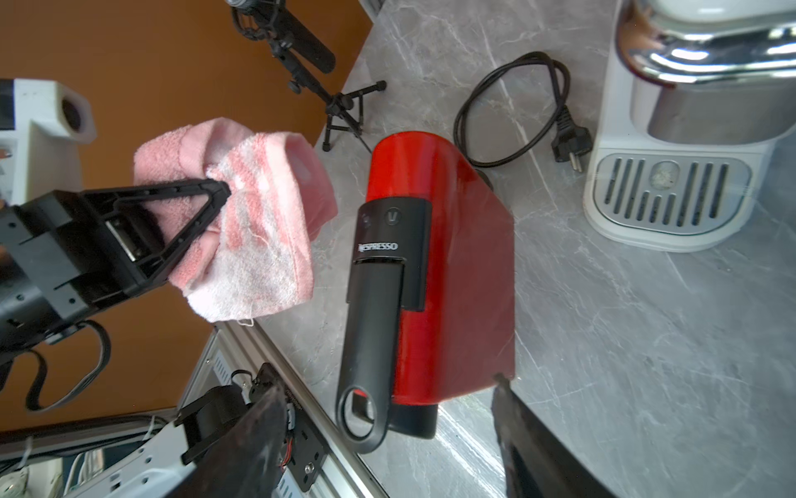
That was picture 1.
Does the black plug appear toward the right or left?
Right
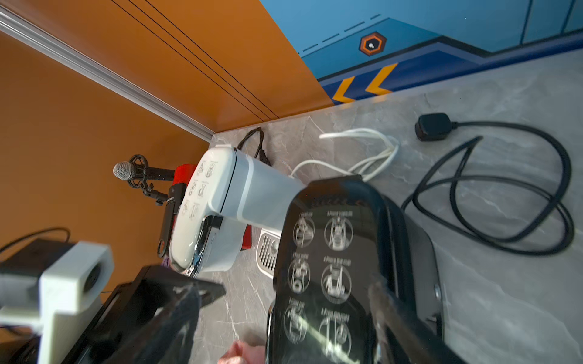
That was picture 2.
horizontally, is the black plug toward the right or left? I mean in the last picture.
Right
